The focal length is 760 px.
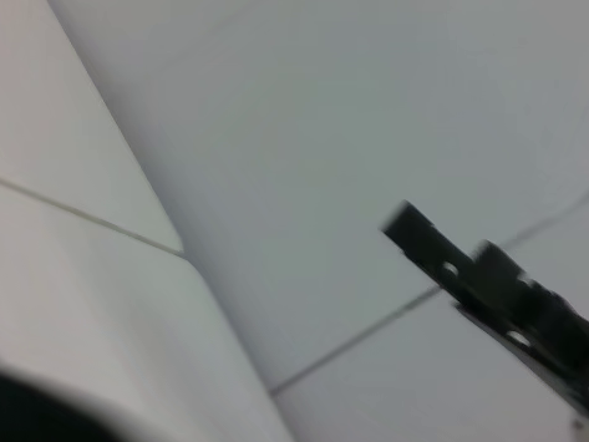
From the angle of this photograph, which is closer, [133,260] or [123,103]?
[133,260]

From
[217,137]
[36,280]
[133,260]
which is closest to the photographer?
[36,280]

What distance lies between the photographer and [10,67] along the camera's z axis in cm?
60.2

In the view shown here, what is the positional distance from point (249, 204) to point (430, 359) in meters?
0.219

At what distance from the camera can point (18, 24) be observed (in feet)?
2.260

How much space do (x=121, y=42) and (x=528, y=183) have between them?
0.427m

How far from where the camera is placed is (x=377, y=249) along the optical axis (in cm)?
68.8

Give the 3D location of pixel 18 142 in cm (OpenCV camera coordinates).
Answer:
(-19.3, -5.5, 52.8)

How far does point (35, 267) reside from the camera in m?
0.444

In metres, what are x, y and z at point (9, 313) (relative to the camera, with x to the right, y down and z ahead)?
(-0.146, 0.047, 0.386)

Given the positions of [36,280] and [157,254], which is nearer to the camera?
[36,280]

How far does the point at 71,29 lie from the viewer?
801 mm

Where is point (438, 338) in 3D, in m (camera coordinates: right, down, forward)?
(0.125, 0.102, 0.665)

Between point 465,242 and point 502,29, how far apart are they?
191 mm

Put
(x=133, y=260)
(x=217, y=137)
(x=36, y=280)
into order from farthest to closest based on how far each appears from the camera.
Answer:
(x=217, y=137) → (x=133, y=260) → (x=36, y=280)

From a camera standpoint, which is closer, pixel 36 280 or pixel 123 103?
pixel 36 280

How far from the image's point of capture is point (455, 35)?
68.9cm

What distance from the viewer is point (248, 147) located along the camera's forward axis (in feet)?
2.404

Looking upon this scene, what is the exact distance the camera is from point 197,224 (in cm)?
73.8

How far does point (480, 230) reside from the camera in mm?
665

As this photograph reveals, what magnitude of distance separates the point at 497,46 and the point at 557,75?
2.23 inches

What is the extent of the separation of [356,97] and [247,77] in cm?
11.2
